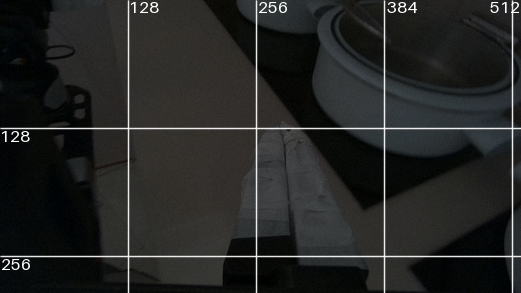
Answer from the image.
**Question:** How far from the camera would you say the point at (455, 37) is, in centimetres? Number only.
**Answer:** 52.3

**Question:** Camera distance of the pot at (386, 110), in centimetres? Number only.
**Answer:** 37.8

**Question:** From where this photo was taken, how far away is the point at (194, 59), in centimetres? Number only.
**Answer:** 58.2

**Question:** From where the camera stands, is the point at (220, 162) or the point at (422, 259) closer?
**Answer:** point at (422, 259)

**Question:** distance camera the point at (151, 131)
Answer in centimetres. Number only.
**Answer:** 43.3

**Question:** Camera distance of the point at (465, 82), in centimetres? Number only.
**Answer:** 50.8

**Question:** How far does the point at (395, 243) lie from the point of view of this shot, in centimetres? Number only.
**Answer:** 32.5

